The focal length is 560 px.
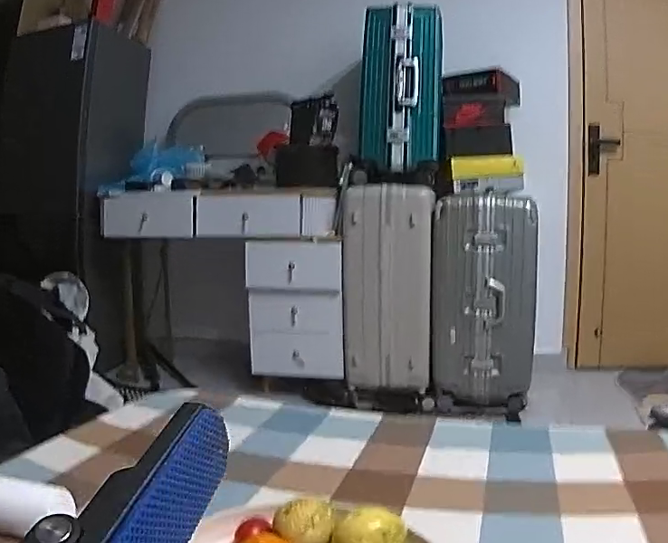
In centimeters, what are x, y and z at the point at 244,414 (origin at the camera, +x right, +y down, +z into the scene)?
(-11.4, 17.4, 66.7)

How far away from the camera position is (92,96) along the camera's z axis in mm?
2076

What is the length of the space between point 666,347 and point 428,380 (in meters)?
1.199

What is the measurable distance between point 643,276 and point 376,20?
1562 millimetres

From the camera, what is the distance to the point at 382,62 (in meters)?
1.857

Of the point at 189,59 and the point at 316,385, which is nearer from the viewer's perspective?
the point at 316,385

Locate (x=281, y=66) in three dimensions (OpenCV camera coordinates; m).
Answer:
(-0.267, -0.913, 2.398)

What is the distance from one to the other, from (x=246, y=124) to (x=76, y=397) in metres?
1.730

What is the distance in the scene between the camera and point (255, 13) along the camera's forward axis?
7.869 ft

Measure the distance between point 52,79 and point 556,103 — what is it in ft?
7.129

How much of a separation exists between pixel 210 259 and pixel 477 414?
1365 mm

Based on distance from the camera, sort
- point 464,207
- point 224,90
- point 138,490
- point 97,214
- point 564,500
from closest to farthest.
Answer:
1. point 138,490
2. point 564,500
3. point 464,207
4. point 97,214
5. point 224,90

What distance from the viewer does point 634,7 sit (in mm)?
2029

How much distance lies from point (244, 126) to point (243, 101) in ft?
0.366

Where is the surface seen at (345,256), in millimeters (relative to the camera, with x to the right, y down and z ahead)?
(39, -50, 1907)

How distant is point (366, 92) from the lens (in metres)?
1.905

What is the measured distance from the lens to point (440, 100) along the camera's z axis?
1919 mm

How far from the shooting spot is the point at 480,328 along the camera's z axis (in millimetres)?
1806

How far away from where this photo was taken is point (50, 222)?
6.938 feet

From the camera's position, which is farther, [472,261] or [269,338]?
[269,338]

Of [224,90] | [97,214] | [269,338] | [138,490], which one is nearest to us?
[138,490]

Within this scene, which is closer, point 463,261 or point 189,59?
point 463,261

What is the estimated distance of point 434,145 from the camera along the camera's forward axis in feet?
6.209
